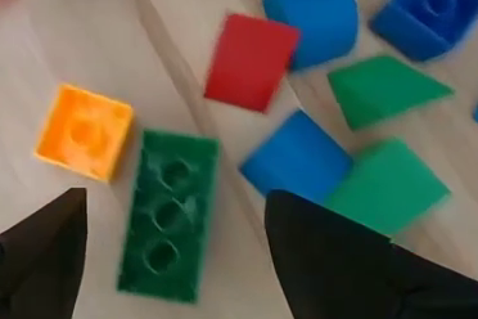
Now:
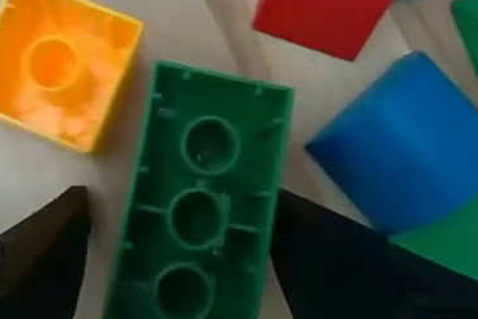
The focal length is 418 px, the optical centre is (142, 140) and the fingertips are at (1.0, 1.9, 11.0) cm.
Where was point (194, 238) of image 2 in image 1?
[167, 226]
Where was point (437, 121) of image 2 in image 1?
[306, 152]
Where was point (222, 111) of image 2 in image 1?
[182, 154]
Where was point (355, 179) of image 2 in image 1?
[264, 185]
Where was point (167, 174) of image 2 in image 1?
[152, 191]
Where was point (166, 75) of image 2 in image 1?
[149, 136]
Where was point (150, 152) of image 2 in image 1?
[142, 180]
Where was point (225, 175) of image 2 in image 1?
[185, 191]
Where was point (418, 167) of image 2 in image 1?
[296, 178]
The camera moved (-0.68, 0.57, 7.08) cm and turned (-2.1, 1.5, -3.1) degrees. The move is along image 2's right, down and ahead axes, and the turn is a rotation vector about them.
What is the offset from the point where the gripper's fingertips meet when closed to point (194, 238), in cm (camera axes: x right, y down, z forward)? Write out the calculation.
In image 1: (167, 226)
Lens distortion: small
Without the rotation = (167, 226) rotated by (2.1, -1.5, 3.1) degrees = (152, 211)
Shift in x = 152 - 194 = -42 px
Pixels from centre = 152 - 142 = 10 px
Depth = (focal length * move right - pixels from centre * move ahead) / shift = (418 * (-0.68) - 10 * 7.08) / (-42) = (-284.24 - 70.8) / (-42) = -355.04 / (-42) = 8.5 cm
Right of the camera = (x - centre x) * depth / focal length = (194 - 142) * 8.5 / 418 = 1.1 cm
Down from the camera = (y - centre y) * depth / focal length = (238 - 140) * 8.5 / 418 = 2.0 cm
Offset = (right, down, depth) - fingertips = (1.1, 2.0, 8.5) - (1.0, 1.9, 11.0) = (0.1, 0.1, -2.5) cm
Would the fingertips close on that exact spot? yes
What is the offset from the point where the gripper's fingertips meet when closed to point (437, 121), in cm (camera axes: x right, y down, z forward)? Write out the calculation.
In image 1: (306, 152)
Lens distortion: small
Without the rotation = (306, 152) rotated by (2.1, -1.5, 3.1) degrees = (293, 145)
Shift in x = 293 - 437 = -144 px
Pixels from centre = 293 - 142 = 151 px
Depth = (focal length * move right - pixels from centre * move ahead) / shift = (418 * (-0.68) - 151 * 7.08) / (-144) = (-284.24 - 1069.08) / (-144) = -1353.32 / (-144) = 9.4 cm
Right of the camera = (x - centre x) * depth / focal length = (437 - 142) * 9.4 / 418 = 6.6 cm
Down from the camera = (y - centre y) * depth / focal length = (121 - 140) * 9.4 / 418 = -0.4 cm
Offset = (right, down, depth) - fingertips = (6.6, -0.4, 9.4) - (1.0, 1.9, 11.0) = (5.6, -2.3, -1.6) cm
Would the fingertips close on that exact spot? no
